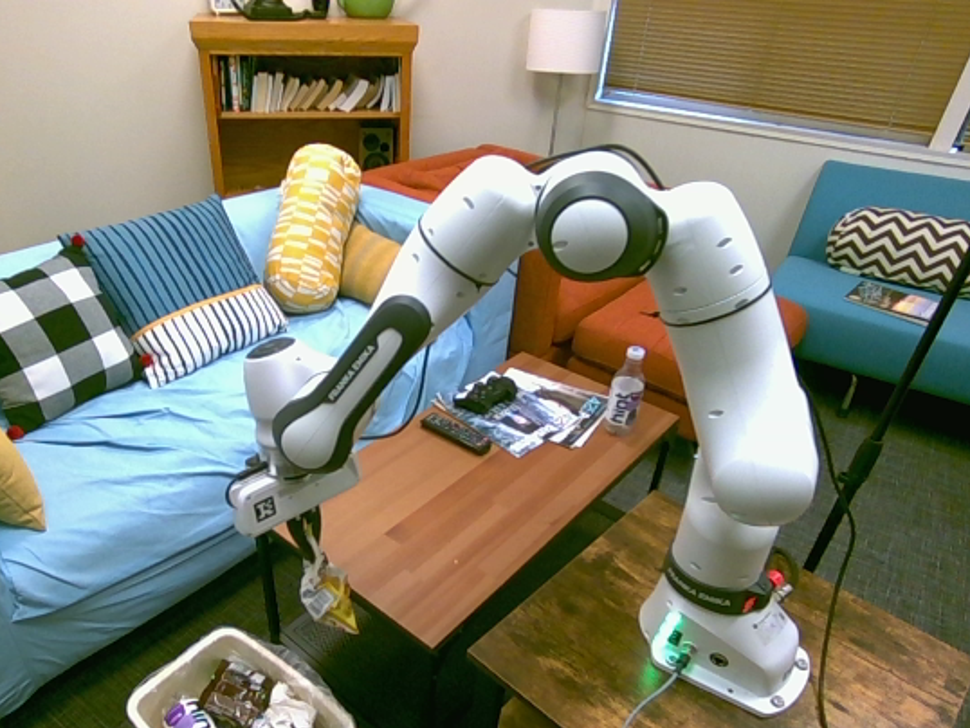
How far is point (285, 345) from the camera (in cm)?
92.2
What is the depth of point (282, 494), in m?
1.00
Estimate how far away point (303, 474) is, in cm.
99.9
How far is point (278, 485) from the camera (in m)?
0.99
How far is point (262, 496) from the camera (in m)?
0.98
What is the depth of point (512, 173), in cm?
73.4
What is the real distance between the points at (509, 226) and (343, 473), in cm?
46.1
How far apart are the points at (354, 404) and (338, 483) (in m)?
0.27
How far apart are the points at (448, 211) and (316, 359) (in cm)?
26.6
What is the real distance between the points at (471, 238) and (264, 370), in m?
0.32
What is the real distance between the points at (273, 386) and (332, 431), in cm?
13.4
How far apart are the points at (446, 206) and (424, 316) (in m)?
0.12
